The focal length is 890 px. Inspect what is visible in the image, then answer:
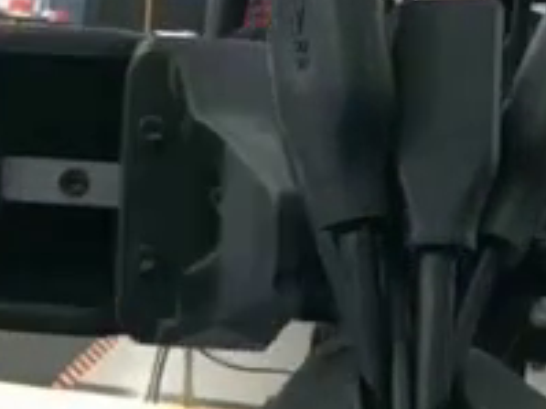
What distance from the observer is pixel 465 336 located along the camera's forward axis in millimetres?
95

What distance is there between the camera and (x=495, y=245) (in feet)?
0.316

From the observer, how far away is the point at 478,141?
9.5 centimetres

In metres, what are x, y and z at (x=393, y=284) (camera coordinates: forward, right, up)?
(0.096, 0.013, -0.009)

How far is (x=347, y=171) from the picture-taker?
97 millimetres

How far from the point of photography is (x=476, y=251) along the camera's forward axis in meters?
0.096

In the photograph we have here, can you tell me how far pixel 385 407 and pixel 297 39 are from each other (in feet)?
0.140

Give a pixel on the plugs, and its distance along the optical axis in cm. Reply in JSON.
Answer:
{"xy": [404, 371], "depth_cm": 9.3}

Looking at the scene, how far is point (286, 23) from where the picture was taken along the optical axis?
4.12 inches

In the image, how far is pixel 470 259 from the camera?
0.096 meters

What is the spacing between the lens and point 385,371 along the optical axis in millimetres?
94

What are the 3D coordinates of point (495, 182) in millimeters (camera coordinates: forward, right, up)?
(97, 25, 2)
